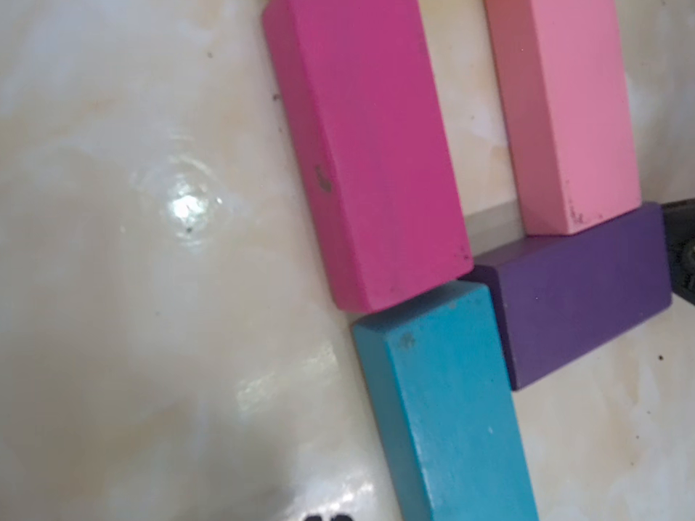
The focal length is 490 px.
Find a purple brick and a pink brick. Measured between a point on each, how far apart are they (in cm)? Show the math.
Purple brick: pixel (576, 287), depth ≈ 11.8 cm
Pink brick: pixel (552, 11), depth ≈ 11.2 cm
Offset across the image ≈ 6.0 cm
Depth offset = 11.8 - 11.2 = 0.6 cm
Straight-line distance = √(offset across the image² + depth offset²) = √(6.0² + 0.6²) = 6.0 cm
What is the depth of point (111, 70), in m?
0.088
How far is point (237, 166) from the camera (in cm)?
9.8
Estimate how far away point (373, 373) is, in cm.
10.5
